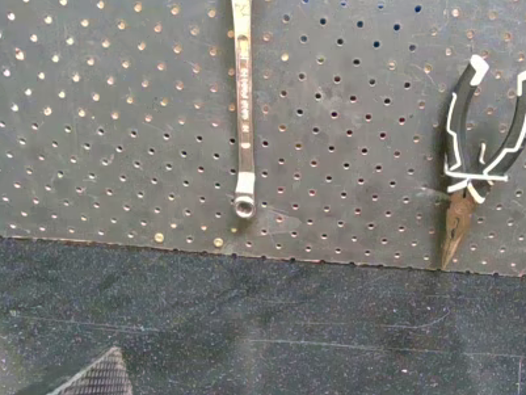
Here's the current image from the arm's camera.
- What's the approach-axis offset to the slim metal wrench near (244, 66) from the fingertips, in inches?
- Approx. 9.3 in.
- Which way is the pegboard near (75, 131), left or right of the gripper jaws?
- Left.
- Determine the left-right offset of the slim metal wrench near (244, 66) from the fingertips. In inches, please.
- 2.7 in left.
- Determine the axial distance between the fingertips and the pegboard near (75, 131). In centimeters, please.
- Approx. 24.4 cm.
